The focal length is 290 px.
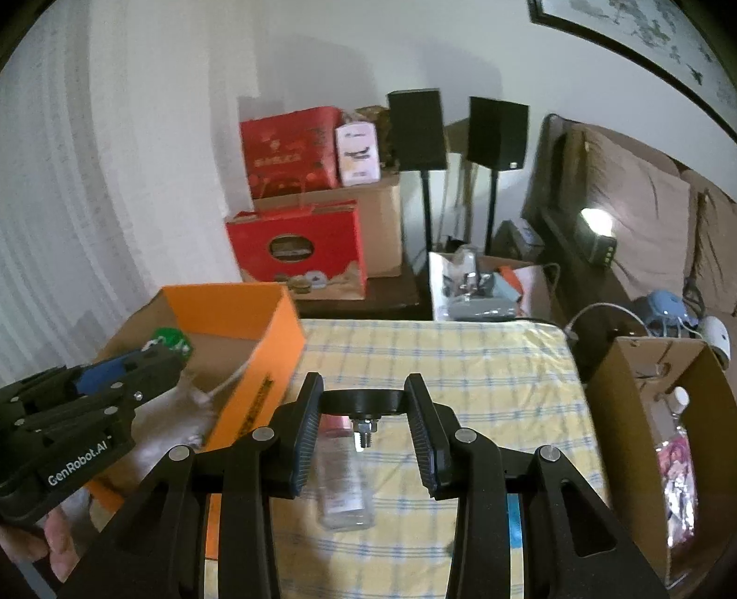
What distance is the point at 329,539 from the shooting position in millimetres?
180

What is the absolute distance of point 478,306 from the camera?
0.584 metres

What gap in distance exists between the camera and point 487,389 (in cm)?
29.5

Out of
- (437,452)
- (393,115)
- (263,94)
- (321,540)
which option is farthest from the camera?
(263,94)

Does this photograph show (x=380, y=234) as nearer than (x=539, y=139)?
Yes

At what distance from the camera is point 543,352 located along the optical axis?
0.323 metres

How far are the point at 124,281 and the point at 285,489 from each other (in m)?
0.484

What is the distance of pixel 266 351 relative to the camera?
26.0cm

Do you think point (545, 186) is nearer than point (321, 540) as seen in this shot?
No

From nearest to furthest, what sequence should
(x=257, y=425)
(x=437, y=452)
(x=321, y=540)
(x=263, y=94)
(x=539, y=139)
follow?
1. (x=437, y=452)
2. (x=321, y=540)
3. (x=257, y=425)
4. (x=263, y=94)
5. (x=539, y=139)

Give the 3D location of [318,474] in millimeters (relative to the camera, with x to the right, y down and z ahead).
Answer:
(-43, 152, 215)

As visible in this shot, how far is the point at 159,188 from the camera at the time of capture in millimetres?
353

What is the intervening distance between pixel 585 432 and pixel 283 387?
349 mm

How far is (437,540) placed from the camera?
173mm

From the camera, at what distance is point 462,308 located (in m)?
0.585

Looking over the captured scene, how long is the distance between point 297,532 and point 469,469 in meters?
0.222

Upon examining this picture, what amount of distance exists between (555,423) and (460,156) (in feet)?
3.083

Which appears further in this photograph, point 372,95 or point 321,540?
point 372,95

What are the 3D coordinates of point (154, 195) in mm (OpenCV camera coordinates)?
(-340, -169, 344)

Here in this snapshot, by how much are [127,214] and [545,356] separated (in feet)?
1.997

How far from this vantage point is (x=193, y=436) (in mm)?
248

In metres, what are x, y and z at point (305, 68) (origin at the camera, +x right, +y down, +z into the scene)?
(-0.214, -0.810, 0.748)

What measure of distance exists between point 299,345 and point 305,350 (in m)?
0.020
